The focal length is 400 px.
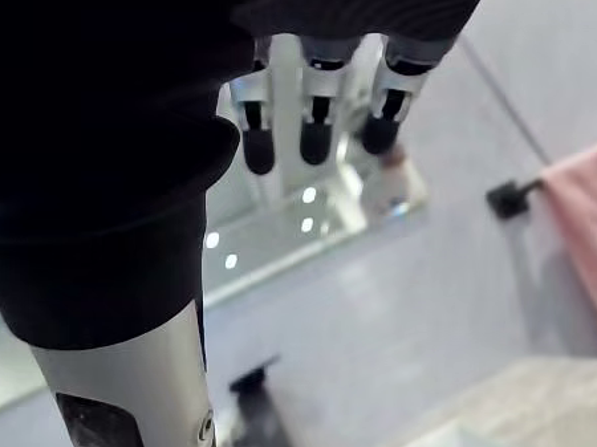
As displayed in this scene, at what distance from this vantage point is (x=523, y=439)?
332 millimetres

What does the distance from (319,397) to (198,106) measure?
575 mm

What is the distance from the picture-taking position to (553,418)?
33.9 cm

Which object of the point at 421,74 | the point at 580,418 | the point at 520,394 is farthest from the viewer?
the point at 520,394

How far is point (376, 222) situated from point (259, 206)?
0.631 feet

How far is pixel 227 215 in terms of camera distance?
2.177 ft

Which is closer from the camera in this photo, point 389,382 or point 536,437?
point 536,437

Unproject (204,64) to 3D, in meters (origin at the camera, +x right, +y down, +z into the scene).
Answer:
(-0.012, -0.021, 0.054)

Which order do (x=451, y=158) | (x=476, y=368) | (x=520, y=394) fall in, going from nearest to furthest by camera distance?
(x=520, y=394) → (x=476, y=368) → (x=451, y=158)

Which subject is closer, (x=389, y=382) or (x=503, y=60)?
(x=389, y=382)

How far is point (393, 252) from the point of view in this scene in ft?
2.039

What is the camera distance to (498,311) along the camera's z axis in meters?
0.574

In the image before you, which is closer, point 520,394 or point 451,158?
point 520,394

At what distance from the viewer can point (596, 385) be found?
36.0cm

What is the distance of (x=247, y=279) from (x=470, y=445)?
373mm

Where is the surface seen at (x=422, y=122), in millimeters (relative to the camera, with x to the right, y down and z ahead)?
(217, -176, 692)

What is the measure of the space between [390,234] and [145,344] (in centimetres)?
58.5

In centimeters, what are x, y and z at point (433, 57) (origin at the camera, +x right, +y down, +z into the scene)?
(3.0, -3.7, 8.8)

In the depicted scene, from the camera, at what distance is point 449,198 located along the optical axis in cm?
64.1

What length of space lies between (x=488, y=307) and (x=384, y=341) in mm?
165

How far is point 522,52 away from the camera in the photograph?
2.352ft

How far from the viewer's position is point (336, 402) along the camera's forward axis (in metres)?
0.563

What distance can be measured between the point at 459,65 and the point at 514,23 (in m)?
0.143
